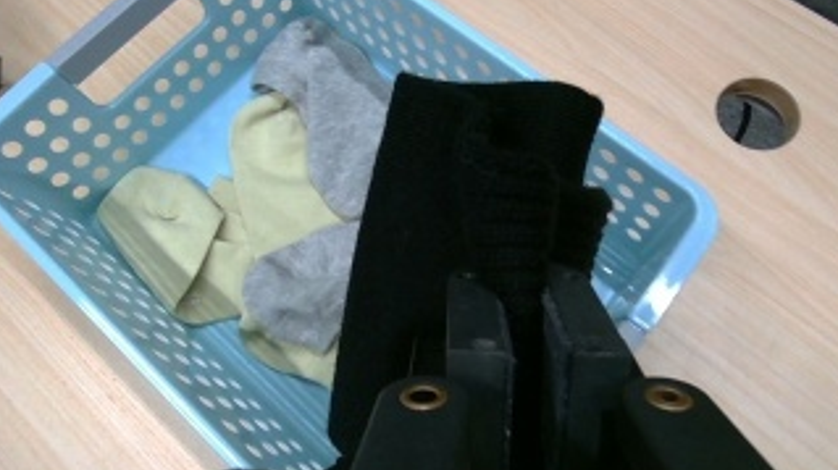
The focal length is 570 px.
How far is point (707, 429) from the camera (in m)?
0.065
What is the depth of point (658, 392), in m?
0.072
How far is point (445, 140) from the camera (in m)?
0.110
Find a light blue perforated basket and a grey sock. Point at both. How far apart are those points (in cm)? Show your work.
Light blue perforated basket: at (48, 148), depth ≈ 29.2 cm
Grey sock: at (295, 279), depth ≈ 29.7 cm
Offset in the image plane ≈ 14.3 cm
Depth offset = 29.7 - 29.2 = 0.5 cm
Straight-line distance = √(offset in the image plane² + depth offset²) = √(14.3² + 0.5²) = 14.3 cm
